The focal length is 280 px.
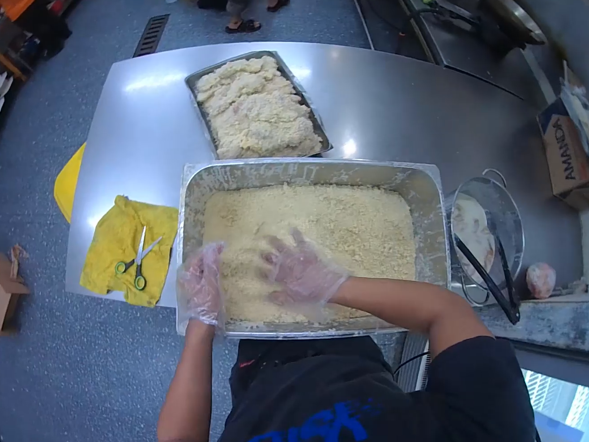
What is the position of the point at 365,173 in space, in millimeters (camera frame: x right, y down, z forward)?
(150, -99, 563)

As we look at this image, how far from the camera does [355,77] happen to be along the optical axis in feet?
4.52

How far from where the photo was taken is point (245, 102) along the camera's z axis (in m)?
0.57

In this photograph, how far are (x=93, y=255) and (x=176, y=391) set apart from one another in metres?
0.46

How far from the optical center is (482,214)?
2.062ft

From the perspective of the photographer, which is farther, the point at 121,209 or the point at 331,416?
the point at 121,209

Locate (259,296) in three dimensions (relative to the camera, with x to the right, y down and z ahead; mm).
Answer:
(-67, 150, 533)

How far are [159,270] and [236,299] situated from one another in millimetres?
206

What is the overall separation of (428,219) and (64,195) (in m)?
1.32

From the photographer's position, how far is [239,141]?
578 millimetres

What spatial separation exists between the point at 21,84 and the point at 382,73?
2.91 m

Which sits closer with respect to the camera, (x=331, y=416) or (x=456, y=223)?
(x=331, y=416)

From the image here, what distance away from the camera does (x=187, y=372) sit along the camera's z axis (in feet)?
1.16

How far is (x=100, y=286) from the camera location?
22.12 inches

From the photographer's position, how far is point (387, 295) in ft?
1.30

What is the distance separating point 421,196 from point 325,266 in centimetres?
28.6

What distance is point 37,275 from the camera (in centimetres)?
127.2

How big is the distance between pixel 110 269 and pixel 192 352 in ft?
1.23

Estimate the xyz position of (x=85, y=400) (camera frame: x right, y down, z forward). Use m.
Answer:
(-1.302, 1.182, 1.116)

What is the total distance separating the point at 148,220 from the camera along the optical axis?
605 mm
